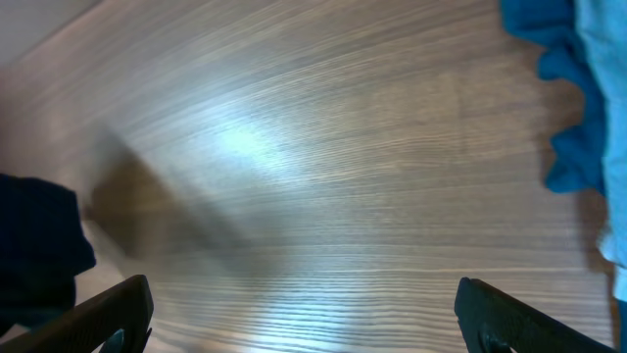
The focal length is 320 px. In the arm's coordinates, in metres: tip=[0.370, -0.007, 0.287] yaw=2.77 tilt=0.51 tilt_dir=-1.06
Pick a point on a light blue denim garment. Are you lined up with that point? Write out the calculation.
Light blue denim garment: pixel (602, 49)
Going straight down, the gripper lands at: (413, 179)
Error right in the picture ~ 0.143 m
Error up in the picture ~ 0.117 m
Picture right, in the arm's axes = (cos(yaw), sin(yaw)) = (cos(2.77), sin(2.77)) = (-0.932, 0.363)
Picture up, in the arm's axes = (-sin(yaw), cos(yaw)) = (-0.363, -0.932)
Move = error right * picture right + error up * picture up = 0.143 * (-0.932, 0.363) + 0.117 * (-0.363, -0.932) = (-0.176, -0.057) m
Target = tip + move = (0.370, -0.007) + (-0.176, -0.057) = (0.194, -0.064) m
Length of the move = sqrt((-0.176)**2 + (-0.057)**2) = 0.185 m
Lined up (within 0.02 m)? 0.185 >= 0.02, so no
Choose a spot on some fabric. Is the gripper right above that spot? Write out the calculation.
Fabric: pixel (539, 20)
Going straight down, the gripper lands at: (413, 179)
Error right in the picture ~ 0.108 m
Error up in the picture ~ 0.155 m
Picture right, in the arm's axes = (cos(yaw), sin(yaw)) = (cos(2.77), sin(2.77)) = (-0.932, 0.363)
Picture up, in the arm's axes = (-sin(yaw), cos(yaw)) = (-0.363, -0.932)
Move = error right * picture right + error up * picture up = 0.108 * (-0.932, 0.363) + 0.155 * (-0.363, -0.932) = (-0.157, -0.105) m
Target = tip + move = (0.370, -0.007) + (-0.157, -0.105) = (0.213, -0.112) m
Length of the move = sqrt((-0.157)**2 + (-0.105)**2) = 0.189 m
Lined up (within 0.02 m)? 0.189 >= 0.02, so no
